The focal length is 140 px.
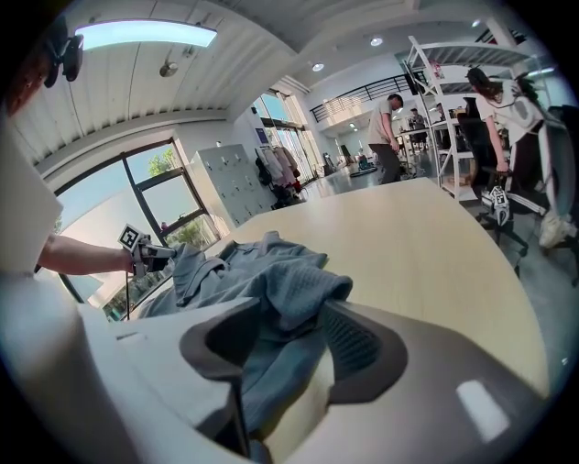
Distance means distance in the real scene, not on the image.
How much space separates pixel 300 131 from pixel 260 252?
5.975 meters

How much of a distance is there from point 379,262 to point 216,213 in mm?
2446

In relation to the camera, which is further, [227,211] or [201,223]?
[201,223]

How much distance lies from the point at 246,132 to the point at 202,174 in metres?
1.865

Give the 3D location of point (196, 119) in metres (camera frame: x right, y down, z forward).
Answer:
(-1.718, -2.077, 1.836)

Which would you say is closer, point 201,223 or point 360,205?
point 360,205

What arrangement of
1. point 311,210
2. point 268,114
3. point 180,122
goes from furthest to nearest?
1. point 268,114
2. point 180,122
3. point 311,210

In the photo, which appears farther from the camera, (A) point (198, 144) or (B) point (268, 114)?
(B) point (268, 114)

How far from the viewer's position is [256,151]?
9.404 feet

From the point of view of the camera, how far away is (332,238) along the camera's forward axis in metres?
0.317

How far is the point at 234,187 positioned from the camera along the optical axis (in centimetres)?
209.5

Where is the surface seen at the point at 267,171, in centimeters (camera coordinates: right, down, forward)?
(-50.1, -134.0, 291.0)

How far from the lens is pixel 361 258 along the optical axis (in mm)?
222

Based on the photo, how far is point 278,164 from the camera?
297.5 cm

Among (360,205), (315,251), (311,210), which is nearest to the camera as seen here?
(315,251)

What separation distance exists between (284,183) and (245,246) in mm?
3067

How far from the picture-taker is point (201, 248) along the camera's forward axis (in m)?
2.284

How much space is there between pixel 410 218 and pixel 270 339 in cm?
35.0

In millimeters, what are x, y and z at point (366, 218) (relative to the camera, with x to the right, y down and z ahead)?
(202, -35, 330)

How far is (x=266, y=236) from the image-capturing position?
38.7 cm

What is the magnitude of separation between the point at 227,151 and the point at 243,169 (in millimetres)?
398

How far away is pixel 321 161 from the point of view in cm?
501.0

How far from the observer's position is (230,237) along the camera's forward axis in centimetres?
76.3
